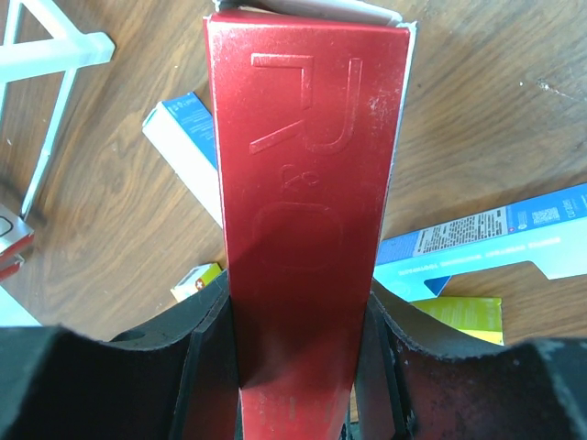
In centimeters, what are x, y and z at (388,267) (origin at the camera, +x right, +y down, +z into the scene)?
(5.6, 2.7, 23.2)

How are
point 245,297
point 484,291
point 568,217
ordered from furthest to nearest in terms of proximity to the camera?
1. point 484,291
2. point 568,217
3. point 245,297

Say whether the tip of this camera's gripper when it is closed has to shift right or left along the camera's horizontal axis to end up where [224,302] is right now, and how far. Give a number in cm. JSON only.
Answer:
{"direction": "left", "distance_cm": 2.0}

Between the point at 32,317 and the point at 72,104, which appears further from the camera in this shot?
the point at 32,317

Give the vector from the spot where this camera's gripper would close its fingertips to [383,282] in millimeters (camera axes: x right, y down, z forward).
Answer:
(56, 20, 89)

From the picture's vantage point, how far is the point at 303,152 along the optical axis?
8.1 cm

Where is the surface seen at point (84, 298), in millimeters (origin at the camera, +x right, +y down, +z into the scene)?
(-322, 108, 532)

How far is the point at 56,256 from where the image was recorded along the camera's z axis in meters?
0.504

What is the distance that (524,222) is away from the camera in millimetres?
193

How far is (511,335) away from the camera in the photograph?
262mm

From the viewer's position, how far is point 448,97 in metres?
0.202

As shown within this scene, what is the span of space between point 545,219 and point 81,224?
464 mm

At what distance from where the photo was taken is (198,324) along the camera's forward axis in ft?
0.275

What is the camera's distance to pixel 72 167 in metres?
0.382

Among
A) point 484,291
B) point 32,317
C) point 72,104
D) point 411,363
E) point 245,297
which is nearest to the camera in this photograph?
point 411,363

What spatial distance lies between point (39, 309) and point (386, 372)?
748 millimetres

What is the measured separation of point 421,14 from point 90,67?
26.8 centimetres

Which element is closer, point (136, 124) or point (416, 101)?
point (416, 101)

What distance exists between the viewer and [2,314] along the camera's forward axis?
0.656 m

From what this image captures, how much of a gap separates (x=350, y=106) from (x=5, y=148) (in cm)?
50.4

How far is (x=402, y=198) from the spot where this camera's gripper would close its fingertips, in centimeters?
12.3

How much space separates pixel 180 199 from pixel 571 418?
338 millimetres

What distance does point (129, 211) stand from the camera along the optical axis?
379 millimetres

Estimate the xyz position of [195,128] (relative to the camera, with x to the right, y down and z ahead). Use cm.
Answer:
(-7.5, -6.9, 25.6)

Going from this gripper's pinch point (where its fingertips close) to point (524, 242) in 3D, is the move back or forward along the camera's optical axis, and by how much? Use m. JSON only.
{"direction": "forward", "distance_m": 0.038}

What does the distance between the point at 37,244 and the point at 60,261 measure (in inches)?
1.76

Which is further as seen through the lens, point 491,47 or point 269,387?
point 491,47
